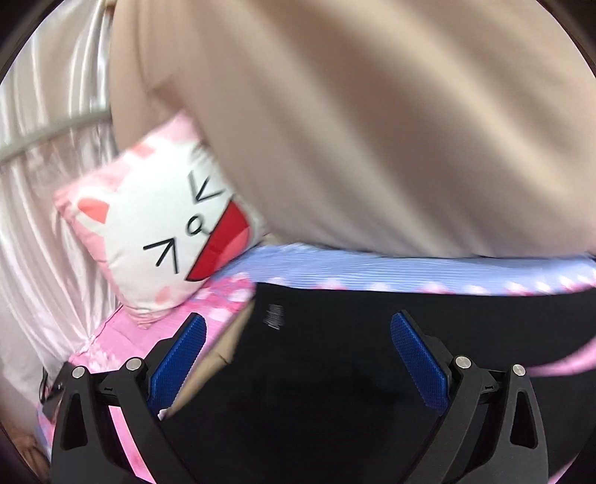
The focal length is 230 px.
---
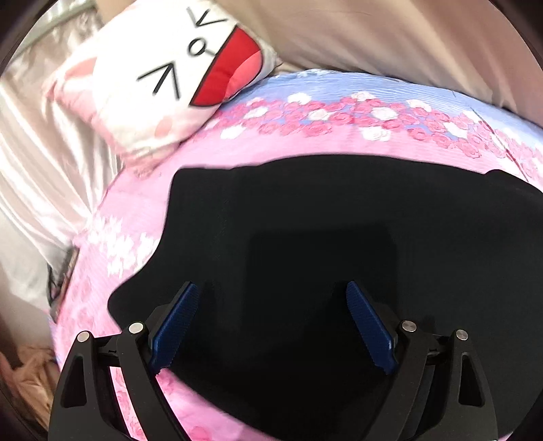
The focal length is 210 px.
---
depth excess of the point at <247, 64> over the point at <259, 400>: 20.3 cm.
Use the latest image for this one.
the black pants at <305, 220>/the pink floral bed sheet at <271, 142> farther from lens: The pink floral bed sheet.
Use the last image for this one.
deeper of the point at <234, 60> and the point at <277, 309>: The point at <234, 60>.
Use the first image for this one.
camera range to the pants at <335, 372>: 25.7 cm.
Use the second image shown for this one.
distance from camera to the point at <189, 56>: 22.3 cm.
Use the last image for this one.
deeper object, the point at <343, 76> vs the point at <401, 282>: The point at <343, 76>.
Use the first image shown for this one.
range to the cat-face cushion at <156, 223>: 33.9 cm.
